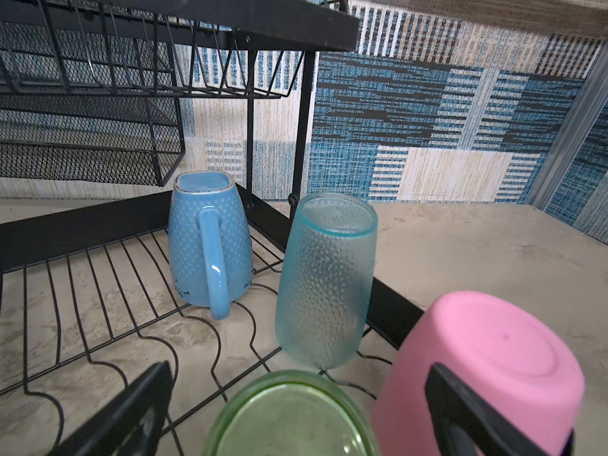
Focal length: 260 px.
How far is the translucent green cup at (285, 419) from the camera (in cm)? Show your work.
True span ~ 5.5 cm
Edges: (215, 419), (365, 419)
Span in pixels = 365 - 215 = 150 px
Distance = focal length * true span / span in pixels = 260 * 5.5 / 150 = 9.5 cm
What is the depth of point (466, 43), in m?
0.466
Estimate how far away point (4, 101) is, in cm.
38.8
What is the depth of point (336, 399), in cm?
10.2
